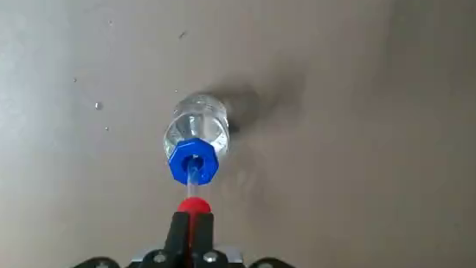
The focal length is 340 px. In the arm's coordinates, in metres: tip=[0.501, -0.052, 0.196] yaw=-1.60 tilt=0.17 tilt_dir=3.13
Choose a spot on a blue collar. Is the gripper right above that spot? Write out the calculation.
Blue collar: at (194, 158)
Going straight down, the gripper lands at: (201, 152)
Offset right in the image ≈ -0.006 m
Offset up in the image ≈ -0.006 m
Image right, in the arm's axes = (cos(yaw), sin(yaw)) = (cos(-1.60), sin(-1.60)) = (-0.029, -1.000)
Image up, in the arm's axes = (-sin(yaw), cos(yaw)) = (1.000, -0.029)
Move = offset right * image right + offset up * image up = -0.006 * (-0.029, -1.000) + (-0.006) * (1.000, -0.029) = (-0.006, 0.006) m
New position = tip + move = (0.501, -0.052) + (-0.006, 0.006) = (0.495, -0.046) m
Length of the move = sqrt((-0.006)^2 + 0.006^2) = 0.008 m
Lined up (within 0.02 m)? 0.008 < 0.02, so yes
